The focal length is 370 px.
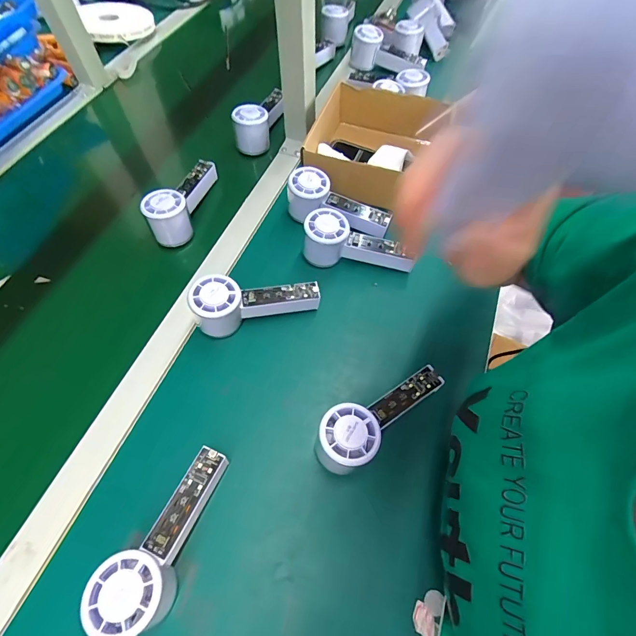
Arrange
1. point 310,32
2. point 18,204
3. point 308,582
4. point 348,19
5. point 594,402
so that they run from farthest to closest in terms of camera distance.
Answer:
point 348,19, point 18,204, point 310,32, point 308,582, point 594,402

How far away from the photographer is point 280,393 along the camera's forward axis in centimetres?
42.4

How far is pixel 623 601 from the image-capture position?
0.177 metres

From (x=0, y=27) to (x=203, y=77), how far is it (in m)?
0.791

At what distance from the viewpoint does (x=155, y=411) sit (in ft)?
1.389

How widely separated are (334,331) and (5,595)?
1.333ft

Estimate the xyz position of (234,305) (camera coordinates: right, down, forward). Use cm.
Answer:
(-9.5, -1.4, 41.6)

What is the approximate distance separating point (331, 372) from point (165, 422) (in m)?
0.199

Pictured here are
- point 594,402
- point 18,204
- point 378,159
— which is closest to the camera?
point 594,402

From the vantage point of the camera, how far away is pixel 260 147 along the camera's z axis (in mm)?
627

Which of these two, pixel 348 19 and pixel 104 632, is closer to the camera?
pixel 104 632

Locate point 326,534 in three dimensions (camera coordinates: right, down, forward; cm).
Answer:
(0.8, 21.2, 35.9)

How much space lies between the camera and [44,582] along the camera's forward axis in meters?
0.354

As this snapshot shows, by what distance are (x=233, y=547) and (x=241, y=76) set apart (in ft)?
4.638

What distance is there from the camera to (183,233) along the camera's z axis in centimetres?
51.9

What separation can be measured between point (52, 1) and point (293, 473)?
83.2 cm

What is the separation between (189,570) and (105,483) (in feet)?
0.467

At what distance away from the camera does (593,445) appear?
211 mm

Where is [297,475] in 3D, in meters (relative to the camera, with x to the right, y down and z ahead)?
(-0.021, 0.163, 0.380)

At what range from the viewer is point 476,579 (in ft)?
0.749

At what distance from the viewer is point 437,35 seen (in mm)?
816

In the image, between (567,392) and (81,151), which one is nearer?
(567,392)
